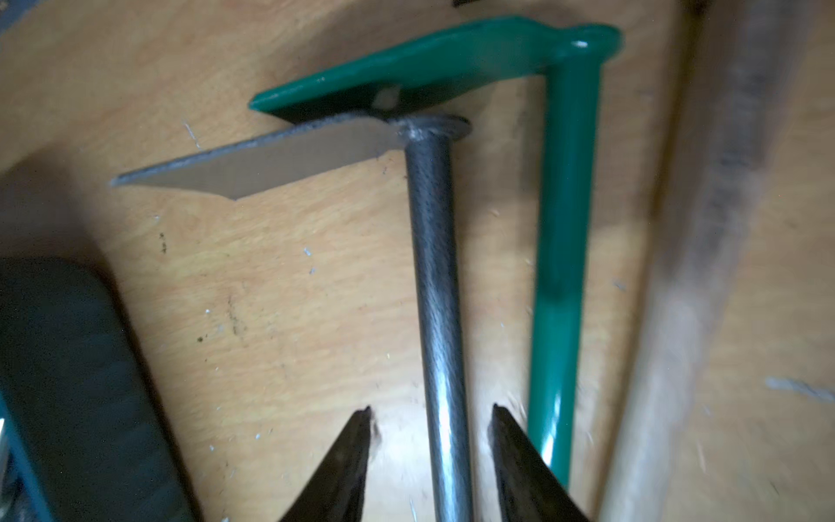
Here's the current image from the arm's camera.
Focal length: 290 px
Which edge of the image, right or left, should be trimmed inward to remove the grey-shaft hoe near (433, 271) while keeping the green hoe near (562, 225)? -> left
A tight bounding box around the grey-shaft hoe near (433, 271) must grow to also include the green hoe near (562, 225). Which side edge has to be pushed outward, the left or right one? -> right
